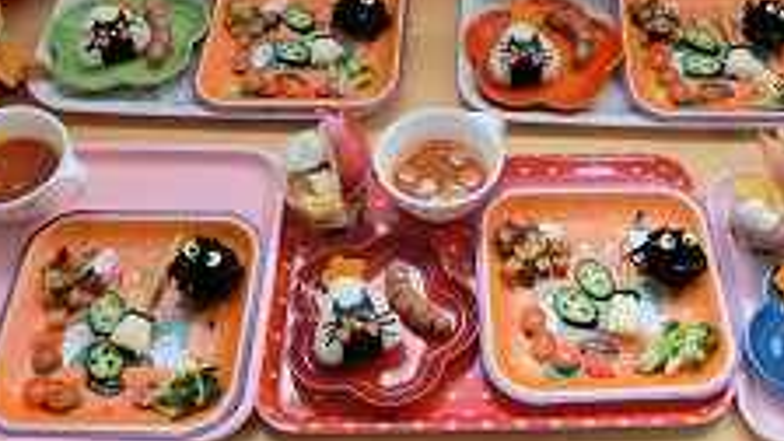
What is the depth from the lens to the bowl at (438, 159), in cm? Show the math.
Edge pixels: (372, 163), (504, 163)
True size parallel to the image plane: about 11.5 cm
Size in the image = 504 - 372 = 132 px
Focal length: about 1010 px
Distance from the camera = focal length * true size / size in the image = 1010 * 11.5 / 132 = 88.0 cm
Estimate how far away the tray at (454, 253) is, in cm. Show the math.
Edge pixels: (257, 391), (728, 382)
True size parallel to the image plane: about 37.4 cm
Size in the image = sqrt((728 - 257)^2 + (391 - 382)^2) = 471 px
Distance from the camera = focal length * true size / size in the image = 1010 * 37.4 / 471 = 80.2 cm
